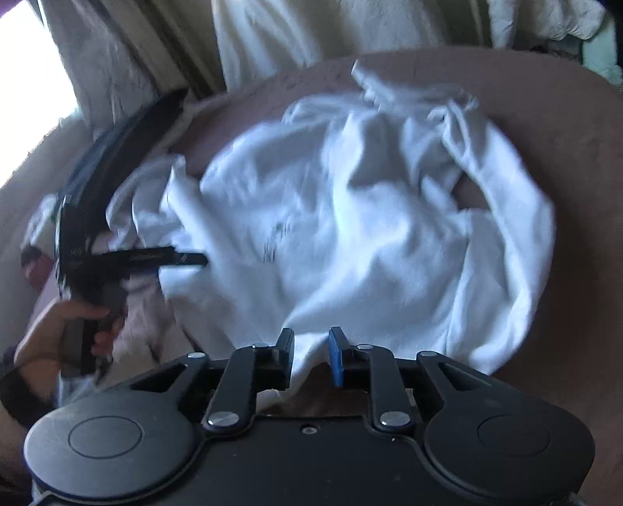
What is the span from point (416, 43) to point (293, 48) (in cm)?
40.0

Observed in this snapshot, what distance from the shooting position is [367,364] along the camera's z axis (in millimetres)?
90

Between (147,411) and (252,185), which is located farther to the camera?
(252,185)

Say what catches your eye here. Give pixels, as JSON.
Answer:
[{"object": "brown bedspread", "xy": [584, 175]}]

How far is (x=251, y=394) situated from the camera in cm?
6.4

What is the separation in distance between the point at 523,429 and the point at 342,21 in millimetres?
991

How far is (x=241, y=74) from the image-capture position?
2.974ft

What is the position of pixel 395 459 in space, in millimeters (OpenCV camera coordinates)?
(15, 36, 42)

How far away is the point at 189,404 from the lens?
0.062 metres

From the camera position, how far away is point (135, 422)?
45mm

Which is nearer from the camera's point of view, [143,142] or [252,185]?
[252,185]

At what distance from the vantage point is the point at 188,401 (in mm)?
62

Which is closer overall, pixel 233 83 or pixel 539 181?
pixel 539 181

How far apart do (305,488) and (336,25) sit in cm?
100.2

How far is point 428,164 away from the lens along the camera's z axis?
273mm

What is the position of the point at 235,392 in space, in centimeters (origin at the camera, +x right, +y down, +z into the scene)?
(-1.8, 3.1, 6.3)

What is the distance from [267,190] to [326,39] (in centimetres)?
72.1

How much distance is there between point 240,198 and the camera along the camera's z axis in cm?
33.9
